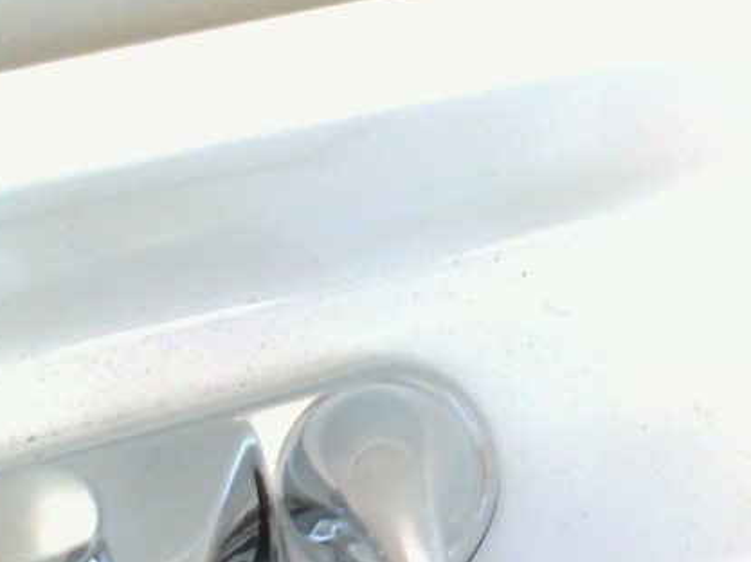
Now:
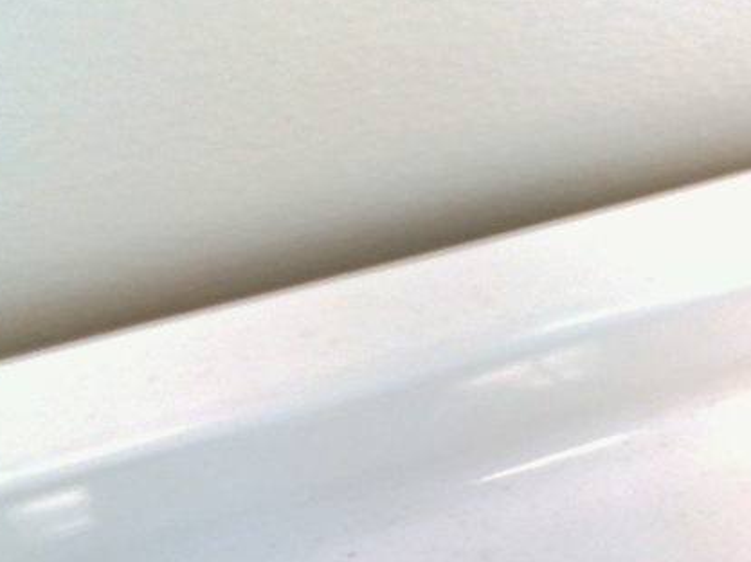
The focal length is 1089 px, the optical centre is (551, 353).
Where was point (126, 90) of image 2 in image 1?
out of view
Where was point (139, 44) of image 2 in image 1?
out of view
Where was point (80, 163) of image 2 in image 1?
out of view
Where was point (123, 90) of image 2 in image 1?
out of view
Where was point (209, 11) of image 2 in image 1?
out of view
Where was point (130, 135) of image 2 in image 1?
out of view
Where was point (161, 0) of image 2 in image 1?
out of view
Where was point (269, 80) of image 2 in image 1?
out of view
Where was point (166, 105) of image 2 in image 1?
out of view
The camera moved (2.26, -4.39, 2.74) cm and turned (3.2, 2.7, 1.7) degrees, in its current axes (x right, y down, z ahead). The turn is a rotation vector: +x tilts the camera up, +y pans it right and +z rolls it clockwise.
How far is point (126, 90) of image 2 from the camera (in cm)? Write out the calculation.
Same point in image 1: out of view, so can't triangulate
Depth ≈ 21.5 cm
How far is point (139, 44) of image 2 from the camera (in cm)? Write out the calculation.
Same point in image 1: out of view, so can't triangulate
Depth ≈ 21.3 cm
